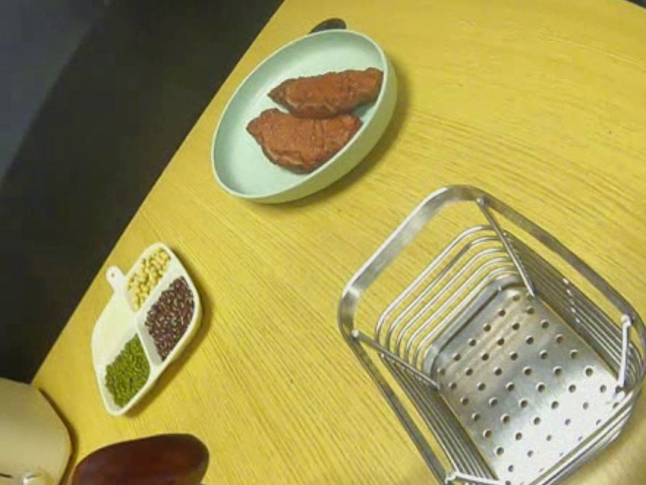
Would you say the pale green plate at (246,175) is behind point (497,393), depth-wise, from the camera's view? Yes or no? Yes
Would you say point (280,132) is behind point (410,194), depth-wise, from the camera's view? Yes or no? Yes
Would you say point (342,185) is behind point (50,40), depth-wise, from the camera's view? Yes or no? No
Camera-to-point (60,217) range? 54.3 centimeters
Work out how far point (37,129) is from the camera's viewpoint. 49.5 centimeters
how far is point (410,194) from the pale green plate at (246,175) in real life 17.4 centimeters
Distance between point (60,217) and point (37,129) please 13.8 centimeters
